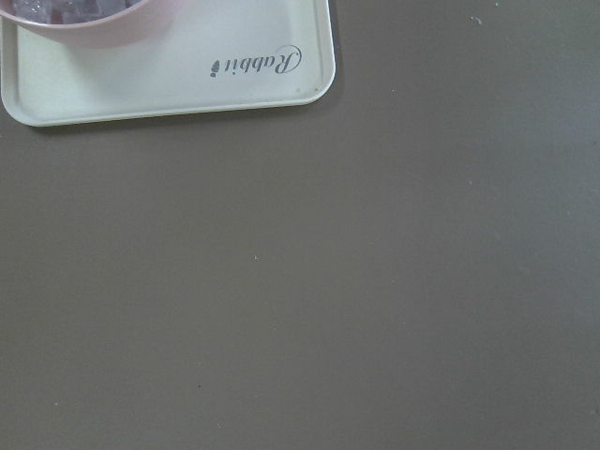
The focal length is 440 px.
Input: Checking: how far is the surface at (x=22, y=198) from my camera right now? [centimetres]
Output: Around 39.2 centimetres
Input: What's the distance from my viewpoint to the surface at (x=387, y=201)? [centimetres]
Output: Around 39.8 centimetres
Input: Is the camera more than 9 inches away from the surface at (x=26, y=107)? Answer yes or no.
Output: Yes
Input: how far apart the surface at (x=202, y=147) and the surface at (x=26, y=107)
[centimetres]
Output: Around 16.4 centimetres
